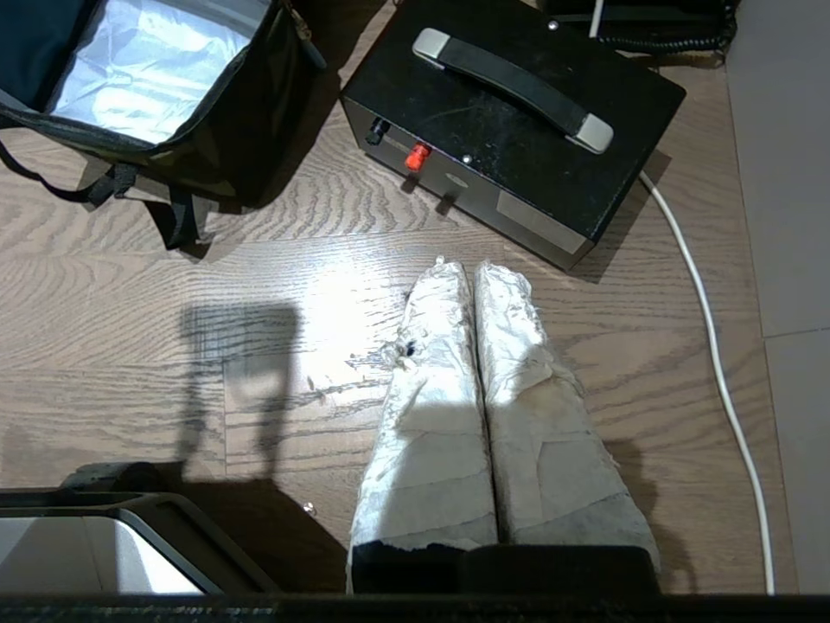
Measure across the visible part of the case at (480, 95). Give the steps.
Actual size ≈ 27.0 cm
Edge pixels: (382, 38), (632, 184)
Apparent size = √((632 − 382)² + (184 − 38)²) = 290 px
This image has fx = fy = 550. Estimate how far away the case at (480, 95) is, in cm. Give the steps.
Depth = focal length × actual size / apparent size = 550 × 27.0 / 290 = 51.2 cm
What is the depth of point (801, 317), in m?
0.555
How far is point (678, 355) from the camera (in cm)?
61.7
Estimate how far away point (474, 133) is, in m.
0.503
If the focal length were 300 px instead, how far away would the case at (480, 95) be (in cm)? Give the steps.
Depth = focal length × actual size / apparent size = 300 × 27.0 / 290 = 27.9 cm
